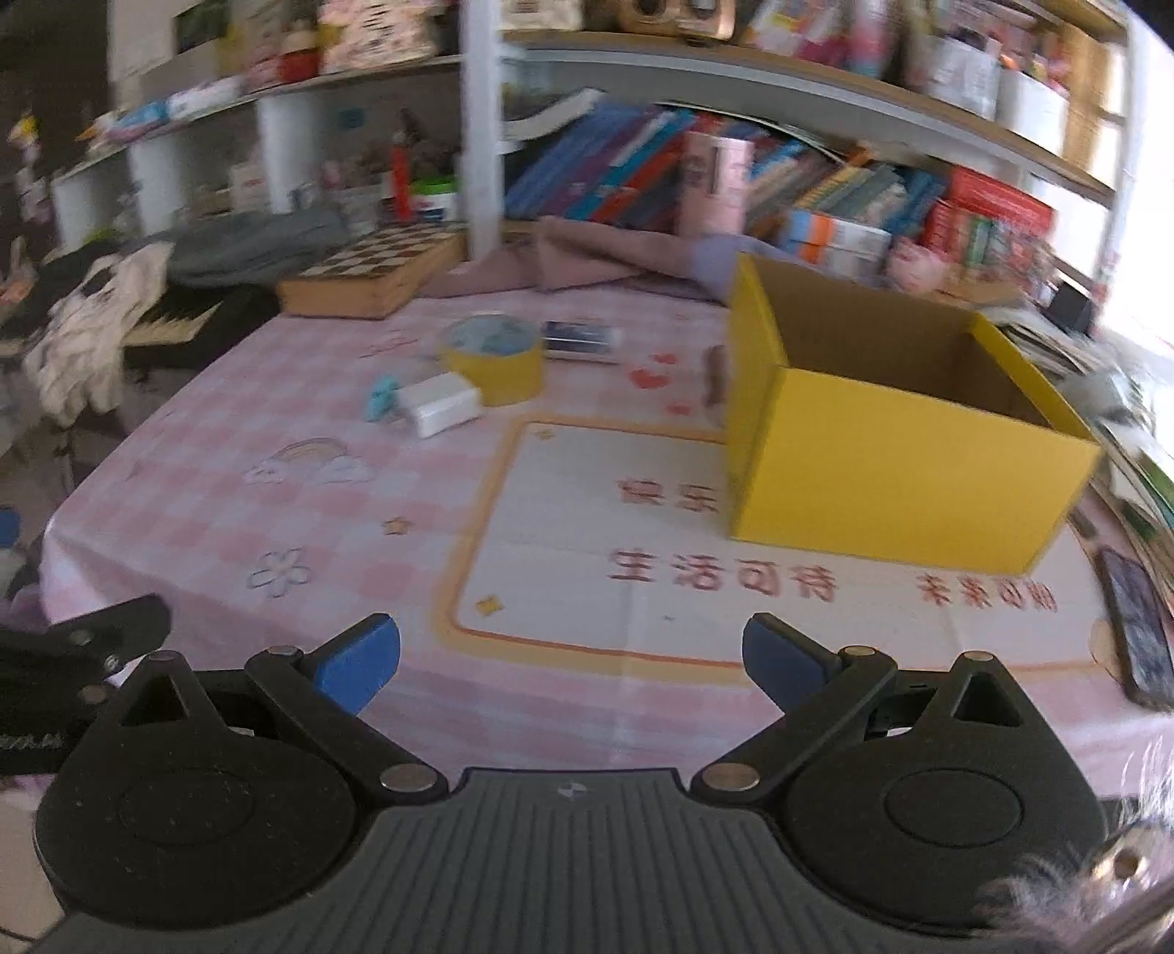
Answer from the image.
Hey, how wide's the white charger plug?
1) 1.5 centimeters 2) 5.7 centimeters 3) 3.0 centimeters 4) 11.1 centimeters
2
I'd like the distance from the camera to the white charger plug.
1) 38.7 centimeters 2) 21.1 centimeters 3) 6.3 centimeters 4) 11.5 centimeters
1
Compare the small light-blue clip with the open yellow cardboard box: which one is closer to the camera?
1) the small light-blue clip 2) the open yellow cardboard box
2
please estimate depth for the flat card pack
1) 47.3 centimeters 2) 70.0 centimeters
1
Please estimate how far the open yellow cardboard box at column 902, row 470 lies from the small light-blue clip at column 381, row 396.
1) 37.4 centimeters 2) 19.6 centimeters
1
